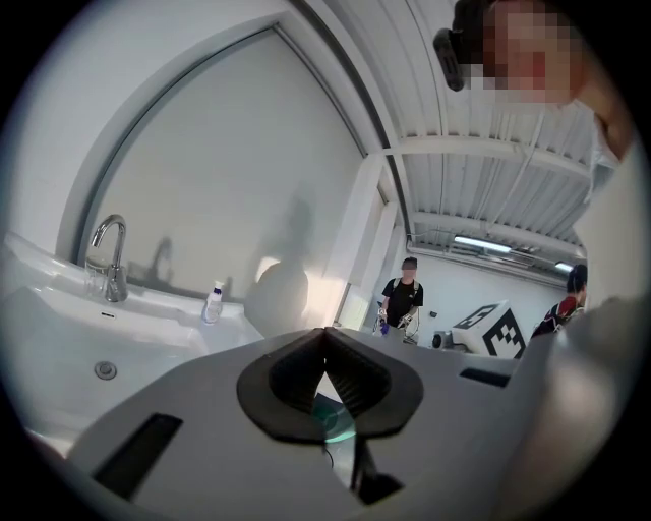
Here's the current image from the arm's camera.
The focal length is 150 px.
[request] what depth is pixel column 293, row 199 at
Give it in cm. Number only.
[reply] 92.2
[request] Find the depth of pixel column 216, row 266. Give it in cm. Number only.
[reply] 63.2
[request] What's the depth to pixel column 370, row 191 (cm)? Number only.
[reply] 146.7
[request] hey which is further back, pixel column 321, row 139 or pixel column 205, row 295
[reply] pixel column 321, row 139
